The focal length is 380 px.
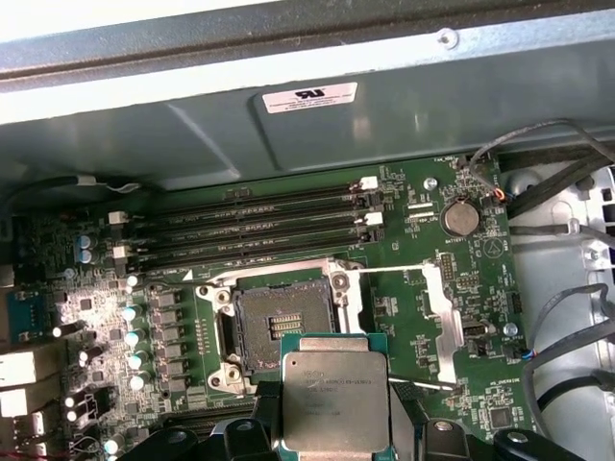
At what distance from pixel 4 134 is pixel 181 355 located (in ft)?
0.484

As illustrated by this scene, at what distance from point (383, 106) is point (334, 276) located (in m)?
0.110

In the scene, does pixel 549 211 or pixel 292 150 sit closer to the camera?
pixel 292 150

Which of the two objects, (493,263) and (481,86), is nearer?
(481,86)

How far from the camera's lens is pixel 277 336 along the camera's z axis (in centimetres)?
22.9

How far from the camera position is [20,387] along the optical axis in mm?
206

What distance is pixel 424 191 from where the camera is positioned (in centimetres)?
23.3

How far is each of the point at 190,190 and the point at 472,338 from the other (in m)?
0.193

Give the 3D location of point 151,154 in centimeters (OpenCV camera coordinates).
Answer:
(-6.9, -3.6, 16.7)

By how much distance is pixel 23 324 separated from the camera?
0.225 metres

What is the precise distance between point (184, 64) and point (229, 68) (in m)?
0.010

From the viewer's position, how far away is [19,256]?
0.226m

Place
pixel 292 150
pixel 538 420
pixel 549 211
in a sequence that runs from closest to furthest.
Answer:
pixel 292 150
pixel 538 420
pixel 549 211

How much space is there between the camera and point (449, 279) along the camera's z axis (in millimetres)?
231

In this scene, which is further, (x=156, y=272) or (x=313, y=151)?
(x=156, y=272)

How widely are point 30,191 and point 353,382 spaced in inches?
7.06

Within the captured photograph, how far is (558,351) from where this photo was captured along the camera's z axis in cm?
18.8

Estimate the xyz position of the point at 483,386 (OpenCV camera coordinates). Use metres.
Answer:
(0.107, 0.091, 0.228)

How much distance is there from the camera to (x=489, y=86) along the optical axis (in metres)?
0.136

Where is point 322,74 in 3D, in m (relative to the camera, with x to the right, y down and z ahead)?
(0.003, -0.037, 0.086)

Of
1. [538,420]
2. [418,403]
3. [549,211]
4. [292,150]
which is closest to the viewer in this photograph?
[418,403]

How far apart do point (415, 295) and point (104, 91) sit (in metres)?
0.196

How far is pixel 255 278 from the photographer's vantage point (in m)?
0.232
